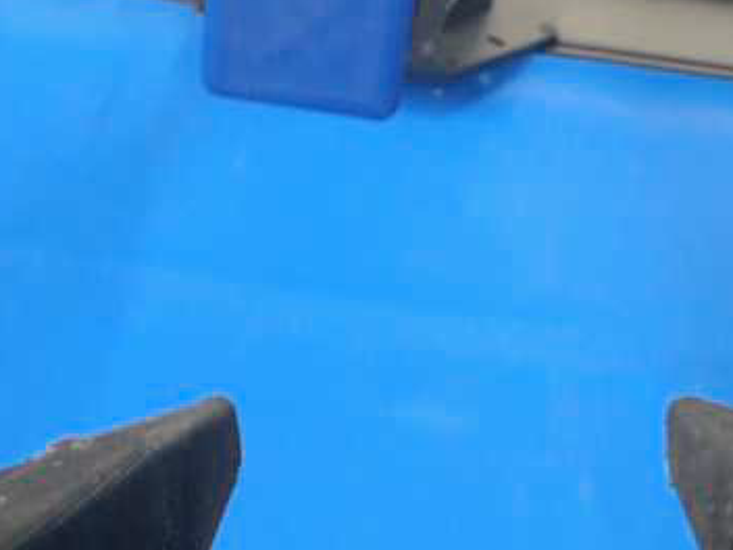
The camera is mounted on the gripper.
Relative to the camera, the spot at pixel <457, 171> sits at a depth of 68 centimeters.
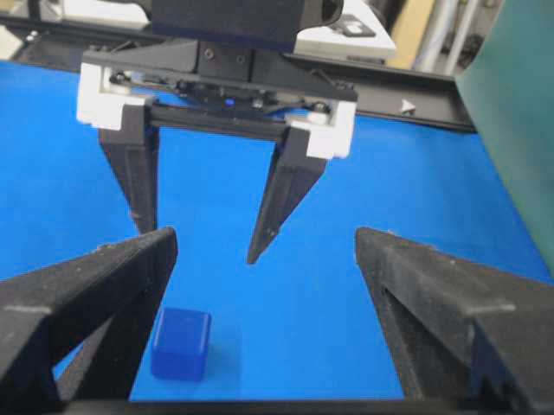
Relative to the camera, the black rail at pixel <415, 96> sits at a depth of 90 centimeters.
